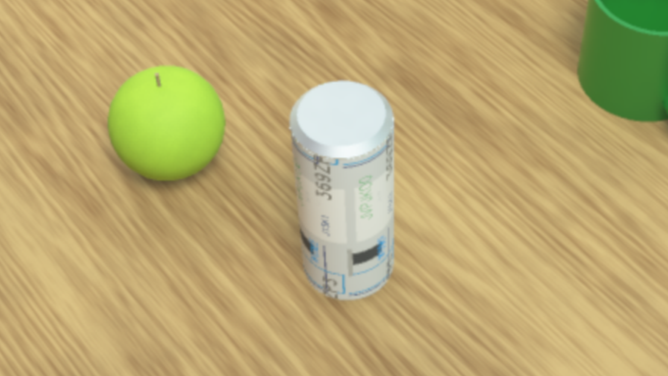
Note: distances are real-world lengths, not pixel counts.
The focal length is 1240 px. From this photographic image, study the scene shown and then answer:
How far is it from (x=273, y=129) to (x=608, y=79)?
218mm

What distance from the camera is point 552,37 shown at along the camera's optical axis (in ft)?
2.791

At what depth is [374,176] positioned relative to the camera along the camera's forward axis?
2.092ft

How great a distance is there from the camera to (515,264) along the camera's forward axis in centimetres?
73.2

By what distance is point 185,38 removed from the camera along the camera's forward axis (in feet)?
2.829

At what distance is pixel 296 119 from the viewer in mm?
631

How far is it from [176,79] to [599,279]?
27.7 centimetres

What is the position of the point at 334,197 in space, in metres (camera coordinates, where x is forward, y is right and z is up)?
(0.643, 0.000, -0.005)

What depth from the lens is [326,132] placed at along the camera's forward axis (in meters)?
0.623

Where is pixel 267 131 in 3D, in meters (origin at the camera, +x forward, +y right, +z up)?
(0.805, -0.043, 0.037)

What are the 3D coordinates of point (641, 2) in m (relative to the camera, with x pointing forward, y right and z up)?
(0.825, 0.207, 0.125)

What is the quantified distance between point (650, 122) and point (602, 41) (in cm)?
6.8

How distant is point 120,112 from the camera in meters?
0.743

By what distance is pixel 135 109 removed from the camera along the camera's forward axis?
738mm

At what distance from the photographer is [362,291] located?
711mm
